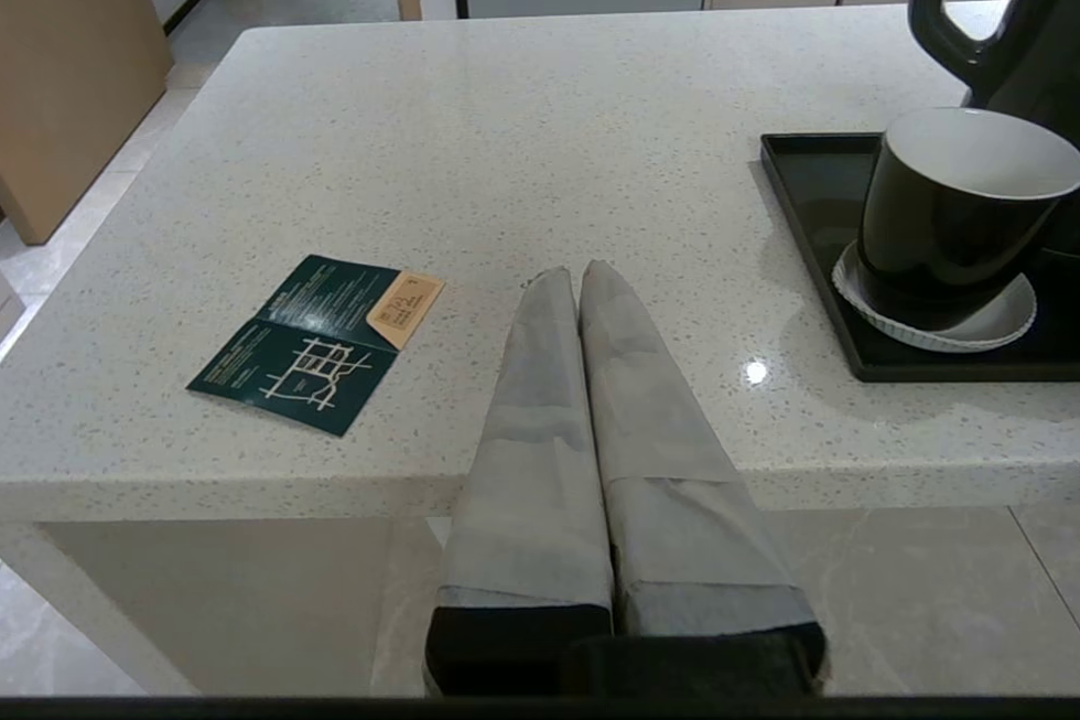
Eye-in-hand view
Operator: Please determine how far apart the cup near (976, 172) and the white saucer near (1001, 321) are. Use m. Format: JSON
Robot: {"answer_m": 0.085}
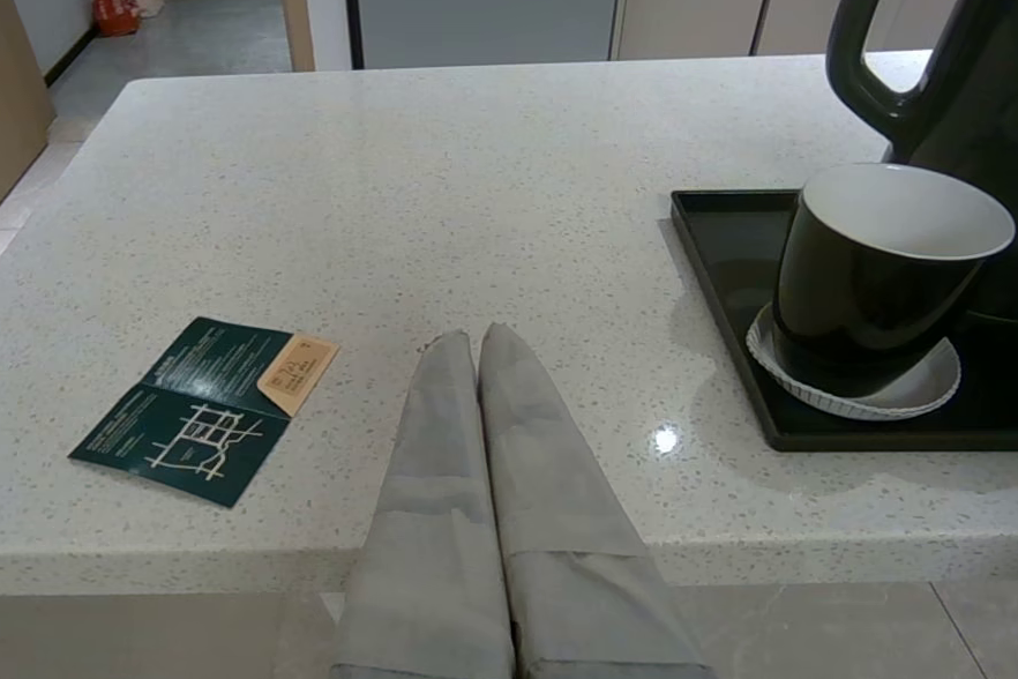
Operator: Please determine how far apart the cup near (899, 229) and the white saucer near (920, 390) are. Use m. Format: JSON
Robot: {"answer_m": 0.088}
